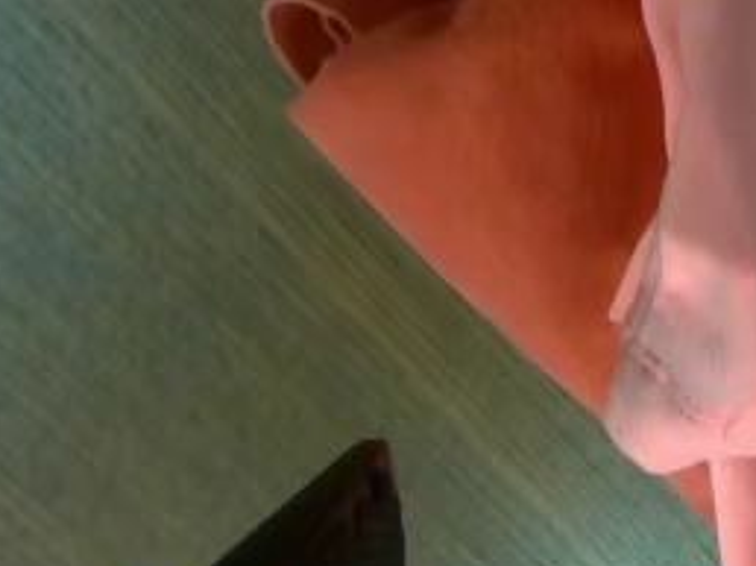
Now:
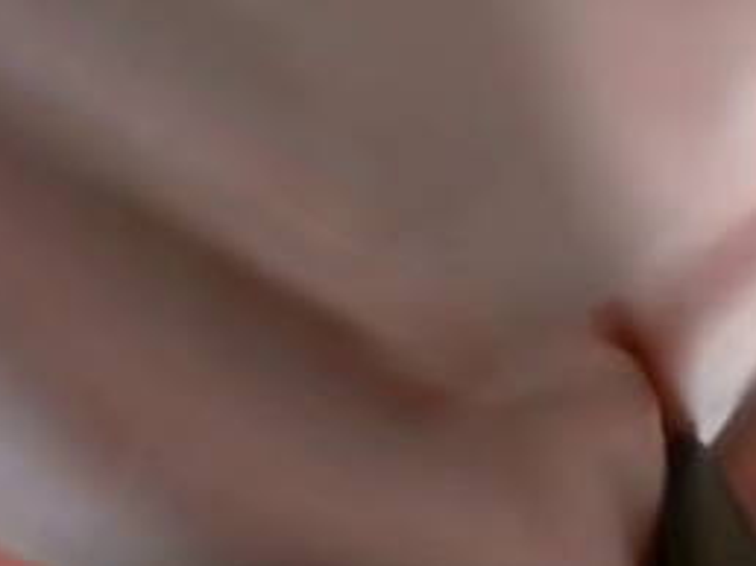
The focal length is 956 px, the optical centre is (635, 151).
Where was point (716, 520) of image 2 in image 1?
on the gripper
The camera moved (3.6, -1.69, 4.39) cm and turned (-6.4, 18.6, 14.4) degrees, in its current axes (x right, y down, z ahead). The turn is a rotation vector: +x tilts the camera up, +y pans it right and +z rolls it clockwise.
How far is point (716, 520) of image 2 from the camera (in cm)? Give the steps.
Match in image 1: it moves with the camera, so can't triangulate
Estimated depth ≈ 8.0 cm
